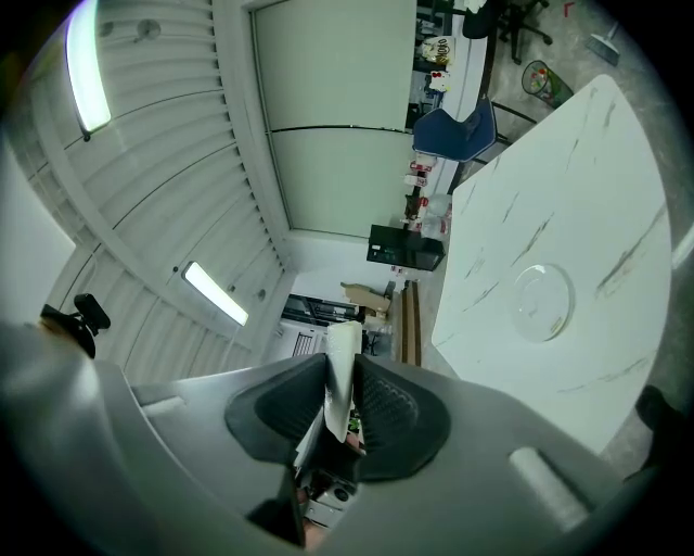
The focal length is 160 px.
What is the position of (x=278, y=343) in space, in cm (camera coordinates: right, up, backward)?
(-349.2, -373.3, -821.1)

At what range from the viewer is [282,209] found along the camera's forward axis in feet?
9.445

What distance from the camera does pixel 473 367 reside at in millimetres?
386

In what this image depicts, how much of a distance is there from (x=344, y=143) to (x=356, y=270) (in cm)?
252.2

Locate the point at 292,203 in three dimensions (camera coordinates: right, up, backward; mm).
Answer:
(-940, 1327, -2865)

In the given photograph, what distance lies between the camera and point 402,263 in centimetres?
244.3

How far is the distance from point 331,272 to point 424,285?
213.5cm

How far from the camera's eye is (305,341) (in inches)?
324.74

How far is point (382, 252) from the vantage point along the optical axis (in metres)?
2.355

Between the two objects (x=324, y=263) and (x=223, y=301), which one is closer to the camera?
(x=223, y=301)

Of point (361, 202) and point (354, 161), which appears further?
point (361, 202)

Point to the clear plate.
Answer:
[540,302]

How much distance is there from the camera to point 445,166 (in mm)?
1659

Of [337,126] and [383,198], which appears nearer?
[337,126]

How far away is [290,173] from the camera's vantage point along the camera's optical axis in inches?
93.67

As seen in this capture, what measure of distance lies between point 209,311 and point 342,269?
272.3cm

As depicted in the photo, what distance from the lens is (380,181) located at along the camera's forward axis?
88.77 inches

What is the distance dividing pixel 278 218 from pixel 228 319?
194.3cm
